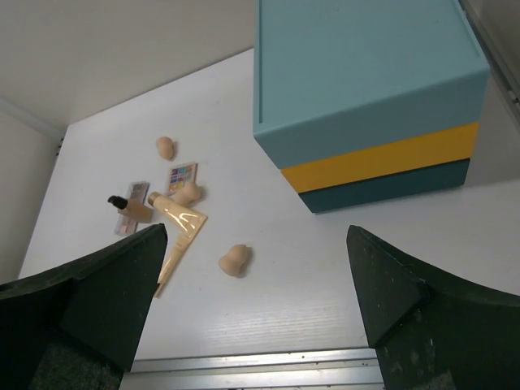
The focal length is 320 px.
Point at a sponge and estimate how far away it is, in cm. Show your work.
Location: (232, 259)
Endpoints: (226, 272), (240, 244)
Size in pixels = √((240 − 226)² + (272 − 244)²) = 31 px
True size ≈ 5.1 cm
Distance = focal length × true size ÷ size in pixels = 320 × 5.1 ÷ 31 = 52.6 cm
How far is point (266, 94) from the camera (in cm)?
38.0
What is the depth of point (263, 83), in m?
0.39
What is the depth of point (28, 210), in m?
0.91
